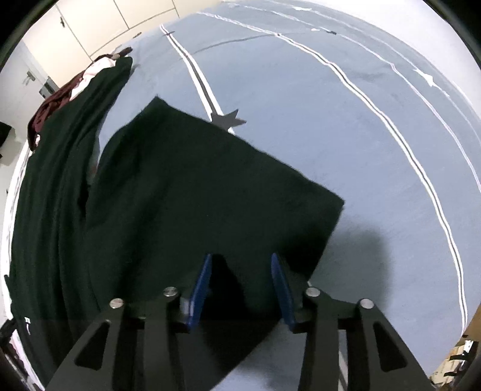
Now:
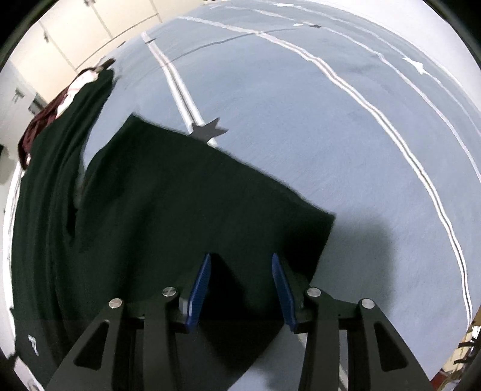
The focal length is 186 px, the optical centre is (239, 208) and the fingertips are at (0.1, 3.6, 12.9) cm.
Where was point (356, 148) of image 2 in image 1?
[364, 148]
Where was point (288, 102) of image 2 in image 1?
[303, 101]
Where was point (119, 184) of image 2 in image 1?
[135, 166]
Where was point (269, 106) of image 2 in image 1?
[285, 103]
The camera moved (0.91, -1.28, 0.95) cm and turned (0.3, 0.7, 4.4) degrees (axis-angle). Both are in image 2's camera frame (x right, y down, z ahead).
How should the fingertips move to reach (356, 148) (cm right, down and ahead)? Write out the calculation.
Match in image 1: (364, 148)
Lens distortion: too large to triangulate
Depth by eye ≈ 13.9 cm
Right of the camera ≈ 10.7 cm
Down from the camera ≈ -5.5 cm
From the fingertips = (right, down, depth) − fingertips = (10.7, -5.5, 13.9) − (0.1, 3.6, 12.9) = (10.6, -9.1, 1.0) cm
Between the fingers? no
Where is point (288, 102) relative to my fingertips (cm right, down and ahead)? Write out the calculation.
Match in image 1: (303, 101)
Lens distortion: too large to triangulate
Depth by eye ≈ 17.0 cm
Right of the camera ≈ 5.2 cm
Down from the camera ≈ -11.3 cm
From the fingertips = (right, down, depth) − fingertips = (5.2, -11.3, 17.0) − (0.1, 3.6, 12.9) = (5.1, -14.9, 4.1) cm
Between the fingers? no
